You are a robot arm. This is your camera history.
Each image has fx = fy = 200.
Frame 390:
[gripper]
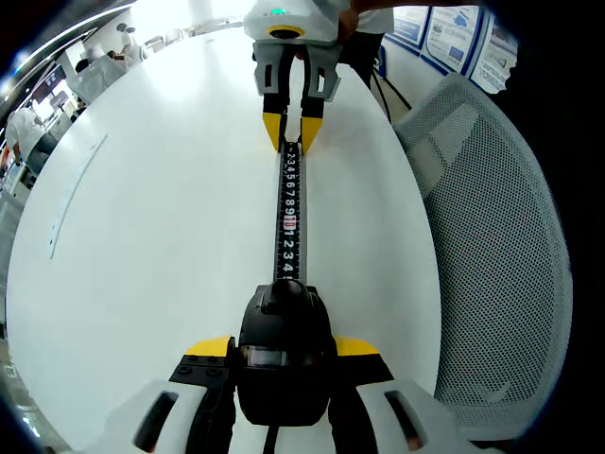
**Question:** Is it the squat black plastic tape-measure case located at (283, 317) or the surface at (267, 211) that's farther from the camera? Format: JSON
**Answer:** {"value": "surface at (267, 211)"}

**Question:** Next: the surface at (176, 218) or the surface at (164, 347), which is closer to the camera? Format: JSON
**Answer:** {"value": "surface at (164, 347)"}

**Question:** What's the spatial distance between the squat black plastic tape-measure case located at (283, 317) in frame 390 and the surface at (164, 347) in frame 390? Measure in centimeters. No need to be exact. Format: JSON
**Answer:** {"value_cm": 15}

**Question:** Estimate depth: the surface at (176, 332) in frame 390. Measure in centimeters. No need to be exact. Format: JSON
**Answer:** {"value_cm": 15}

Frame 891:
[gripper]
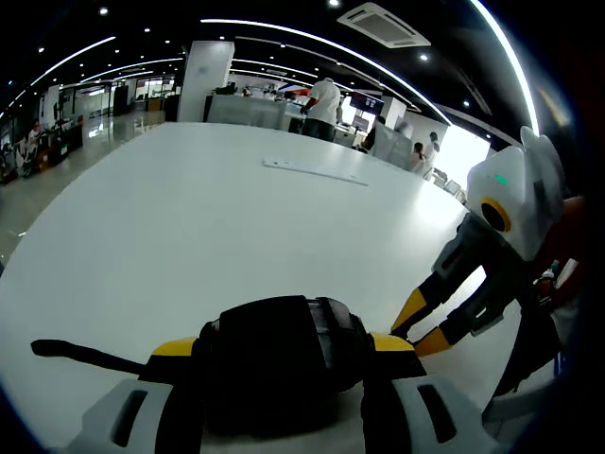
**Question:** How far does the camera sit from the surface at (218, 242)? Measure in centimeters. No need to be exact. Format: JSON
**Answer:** {"value_cm": 22}

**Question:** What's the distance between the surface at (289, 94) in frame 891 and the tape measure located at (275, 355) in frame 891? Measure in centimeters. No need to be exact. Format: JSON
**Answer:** {"value_cm": 667}

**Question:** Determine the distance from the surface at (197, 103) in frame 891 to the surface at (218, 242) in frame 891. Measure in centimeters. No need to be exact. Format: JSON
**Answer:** {"value_cm": 575}

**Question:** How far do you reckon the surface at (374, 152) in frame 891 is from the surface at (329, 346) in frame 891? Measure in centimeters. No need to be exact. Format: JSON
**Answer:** {"value_cm": 151}

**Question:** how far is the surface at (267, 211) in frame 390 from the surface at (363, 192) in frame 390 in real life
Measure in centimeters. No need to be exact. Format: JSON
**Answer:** {"value_cm": 11}

